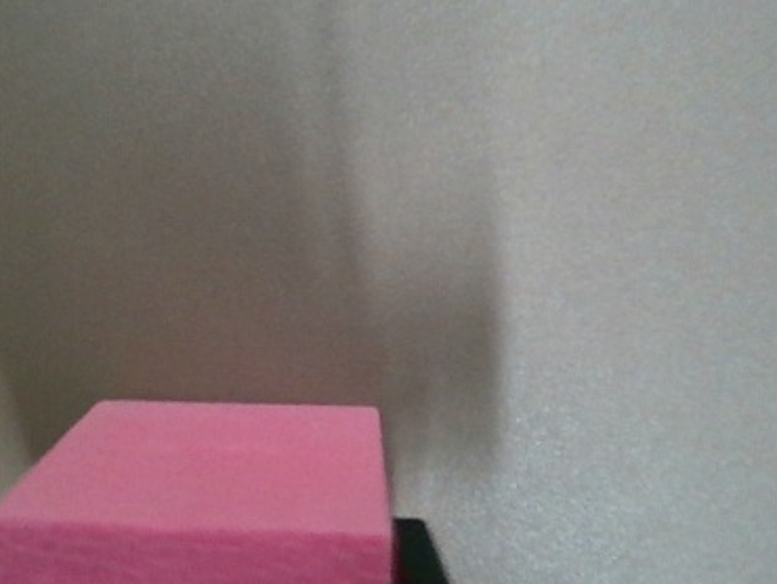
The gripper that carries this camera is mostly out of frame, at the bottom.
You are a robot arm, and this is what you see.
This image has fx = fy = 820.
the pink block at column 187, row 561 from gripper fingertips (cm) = 5.7
